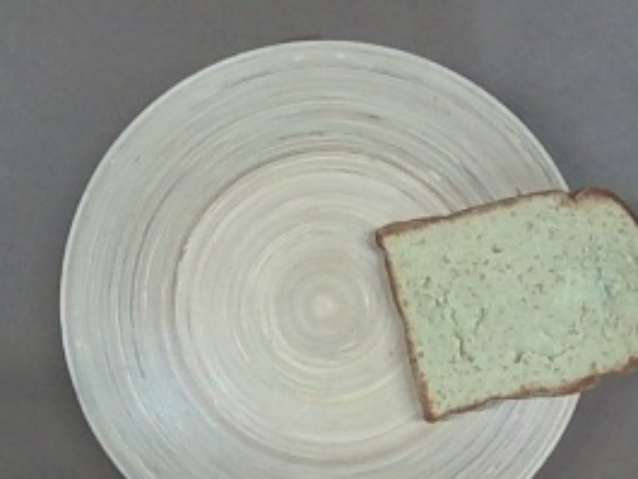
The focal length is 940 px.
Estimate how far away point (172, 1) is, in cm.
54.5
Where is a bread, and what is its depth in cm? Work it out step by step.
Pixel: (526, 294)
Edges: (505, 202), (546, 392)
Size in the image = sqrt((546 - 505)^2 + (392 - 202)^2) = 194 px
Real size: about 10.6 cm
Depth = focal length * real size / size in the image = 940 * 10.6 / 194 = 51.4 cm
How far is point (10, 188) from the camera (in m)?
0.560
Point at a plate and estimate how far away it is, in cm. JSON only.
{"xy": [232, 326], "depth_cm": 55.7}
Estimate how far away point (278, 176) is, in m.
0.542
